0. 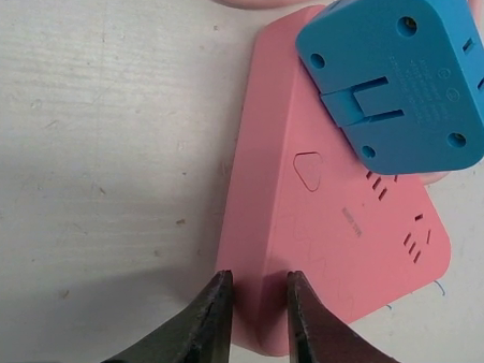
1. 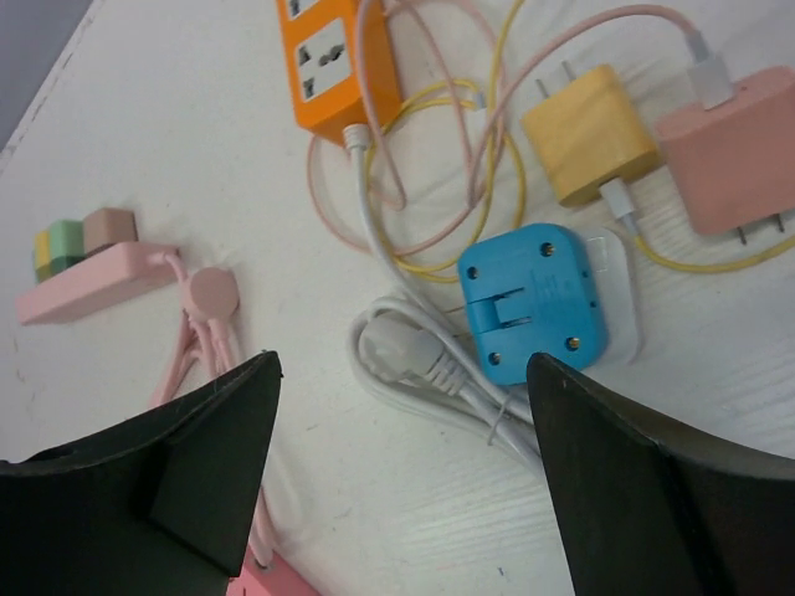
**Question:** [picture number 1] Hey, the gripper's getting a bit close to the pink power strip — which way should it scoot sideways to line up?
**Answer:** Left

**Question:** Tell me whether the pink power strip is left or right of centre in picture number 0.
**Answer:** Right

